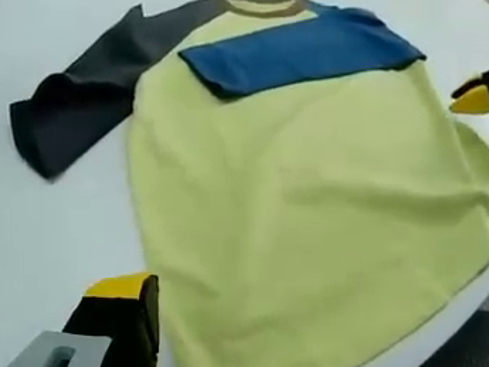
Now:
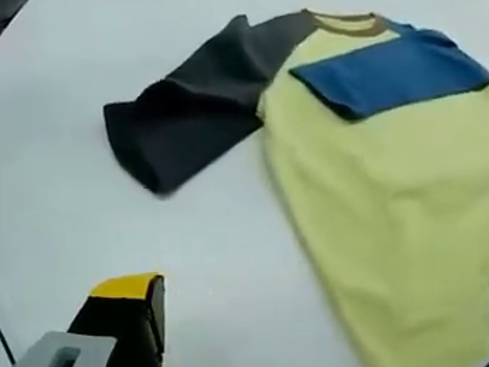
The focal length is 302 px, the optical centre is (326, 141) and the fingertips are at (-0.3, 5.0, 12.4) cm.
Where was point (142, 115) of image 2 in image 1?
[39, 108]
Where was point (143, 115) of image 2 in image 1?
[41, 108]
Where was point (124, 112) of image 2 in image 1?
[24, 108]
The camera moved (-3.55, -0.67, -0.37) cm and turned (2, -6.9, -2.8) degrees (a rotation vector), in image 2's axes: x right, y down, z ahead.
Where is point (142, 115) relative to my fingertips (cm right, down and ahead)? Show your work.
Match in image 1: (39, 108)
Lens distortion: too large to triangulate
Depth ≈ 20.8 cm
Right of the camera ≈ -14.7 cm
Down from the camera ≈ -2.1 cm
From the fingertips = (right, down, depth) − fingertips = (-14.7, -2.1, 20.8) − (-0.3, 5.0, 12.4) = (-14.4, -7.1, 8.4) cm
Would the fingertips close on that exact spot? no
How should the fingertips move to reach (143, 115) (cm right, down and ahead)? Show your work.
Match in image 1: (41, 108)
Lens distortion: too large to triangulate
Depth ≈ 20.8 cm
Right of the camera ≈ -14.5 cm
Down from the camera ≈ -2.1 cm
From the fingertips = (right, down, depth) − fingertips = (-14.5, -2.1, 20.8) − (-0.3, 5.0, 12.4) = (-14.2, -7.1, 8.4) cm
Would the fingertips close on that exact spot? no
